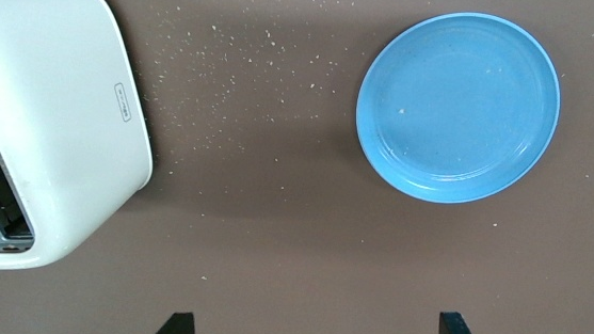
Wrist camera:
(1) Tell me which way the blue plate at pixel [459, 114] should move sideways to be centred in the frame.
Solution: Left
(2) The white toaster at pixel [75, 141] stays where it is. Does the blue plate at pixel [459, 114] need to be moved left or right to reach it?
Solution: Left
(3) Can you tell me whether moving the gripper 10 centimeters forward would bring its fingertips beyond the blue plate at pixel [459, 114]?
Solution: No
